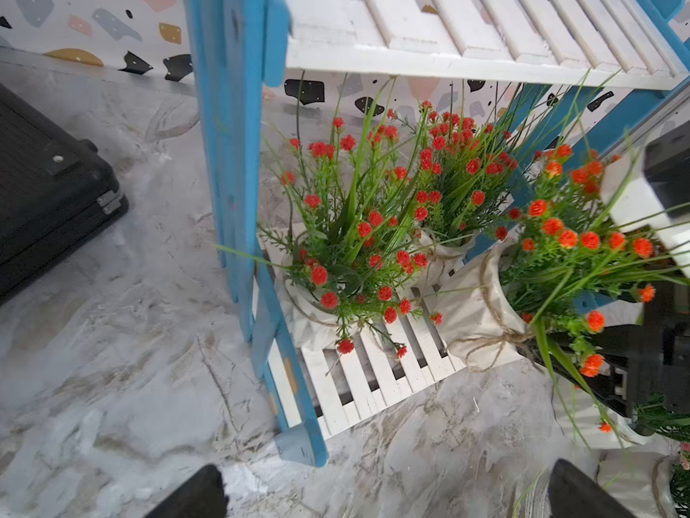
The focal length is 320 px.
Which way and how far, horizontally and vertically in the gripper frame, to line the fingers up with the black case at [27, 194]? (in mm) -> It's 262 millimeters to the left and 45 millimeters up in the gripper's frame.
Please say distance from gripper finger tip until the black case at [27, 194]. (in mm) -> Close to 320 millimeters.
